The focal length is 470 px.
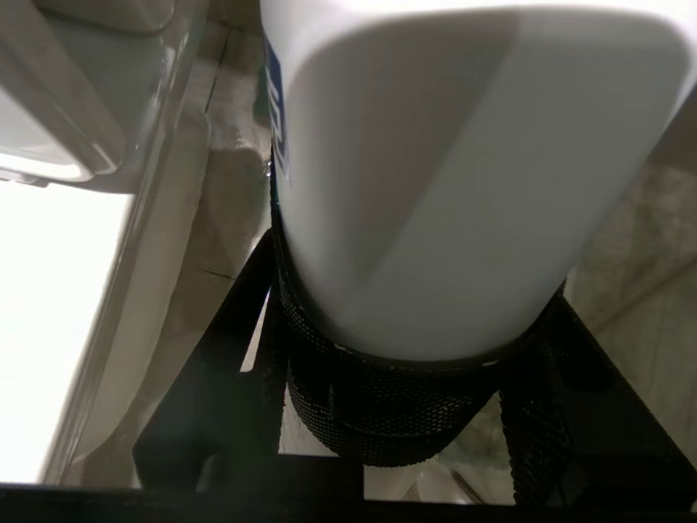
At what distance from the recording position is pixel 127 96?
28.1cm

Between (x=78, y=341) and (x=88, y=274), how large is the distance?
0.041 metres

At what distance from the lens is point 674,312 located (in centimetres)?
79.0

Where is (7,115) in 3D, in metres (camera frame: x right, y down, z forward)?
(-0.134, -0.057, 0.183)

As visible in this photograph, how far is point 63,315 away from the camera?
28.1cm

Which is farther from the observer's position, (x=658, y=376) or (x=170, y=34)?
(x=658, y=376)

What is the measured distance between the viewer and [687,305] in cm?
79.7

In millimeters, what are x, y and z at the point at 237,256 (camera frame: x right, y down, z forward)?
(-168, -9, 711)

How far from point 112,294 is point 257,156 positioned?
487 millimetres

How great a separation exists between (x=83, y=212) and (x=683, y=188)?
95.0cm

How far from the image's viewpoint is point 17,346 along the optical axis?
0.276 meters

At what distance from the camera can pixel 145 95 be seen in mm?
281

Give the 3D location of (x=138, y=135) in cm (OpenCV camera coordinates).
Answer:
(-12.4, -7.4, 27.5)

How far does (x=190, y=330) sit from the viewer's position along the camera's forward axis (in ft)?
2.268

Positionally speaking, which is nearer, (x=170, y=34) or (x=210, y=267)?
(x=170, y=34)

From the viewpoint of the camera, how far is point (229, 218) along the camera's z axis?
2.347 ft

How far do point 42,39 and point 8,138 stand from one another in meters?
0.061

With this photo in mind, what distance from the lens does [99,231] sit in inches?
11.20

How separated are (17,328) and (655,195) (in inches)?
36.76

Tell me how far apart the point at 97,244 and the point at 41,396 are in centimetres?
9.6
